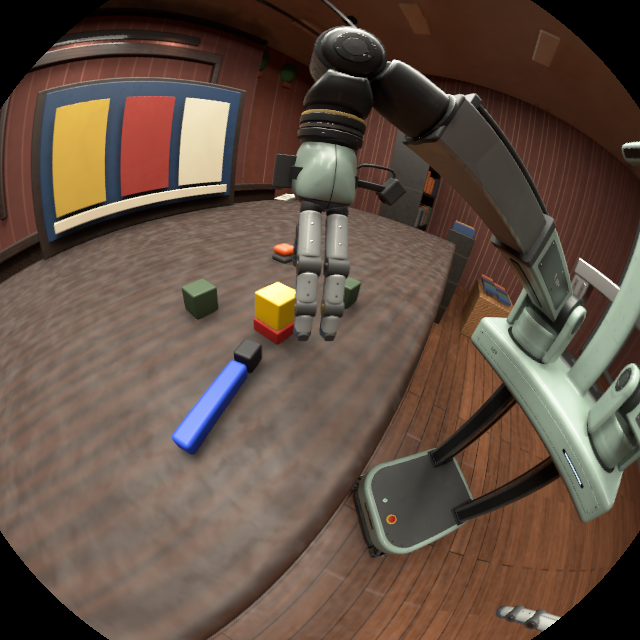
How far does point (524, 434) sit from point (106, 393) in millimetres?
2561

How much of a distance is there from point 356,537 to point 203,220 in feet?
5.690

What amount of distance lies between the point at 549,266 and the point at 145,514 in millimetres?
606

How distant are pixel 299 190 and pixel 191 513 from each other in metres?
0.307

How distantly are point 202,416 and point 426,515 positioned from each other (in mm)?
1101

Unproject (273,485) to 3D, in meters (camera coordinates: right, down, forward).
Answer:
(-0.046, 0.164, 0.185)

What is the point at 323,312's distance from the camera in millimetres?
190

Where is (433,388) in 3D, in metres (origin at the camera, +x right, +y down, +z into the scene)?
(0.941, 0.568, 1.701)

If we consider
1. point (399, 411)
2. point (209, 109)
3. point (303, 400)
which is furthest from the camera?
point (399, 411)

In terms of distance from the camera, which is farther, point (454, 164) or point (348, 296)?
point (348, 296)

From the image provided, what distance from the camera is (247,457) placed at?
8.07 inches

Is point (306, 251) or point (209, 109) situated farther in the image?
point (209, 109)

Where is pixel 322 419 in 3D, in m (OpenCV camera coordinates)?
(0.003, 0.120, 0.260)

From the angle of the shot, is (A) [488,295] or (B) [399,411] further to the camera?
(A) [488,295]

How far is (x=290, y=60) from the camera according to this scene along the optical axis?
2432mm

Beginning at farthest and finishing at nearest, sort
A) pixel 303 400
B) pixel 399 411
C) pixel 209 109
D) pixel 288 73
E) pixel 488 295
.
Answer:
pixel 288 73
pixel 488 295
pixel 399 411
pixel 209 109
pixel 303 400

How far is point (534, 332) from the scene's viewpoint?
1.204 ft

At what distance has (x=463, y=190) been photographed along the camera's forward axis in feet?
0.685

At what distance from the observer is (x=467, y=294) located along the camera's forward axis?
3.583m

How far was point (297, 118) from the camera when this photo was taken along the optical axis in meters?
3.591

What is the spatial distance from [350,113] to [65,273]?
2.998 ft

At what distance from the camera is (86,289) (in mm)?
375

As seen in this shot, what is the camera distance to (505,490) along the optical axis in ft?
1.600
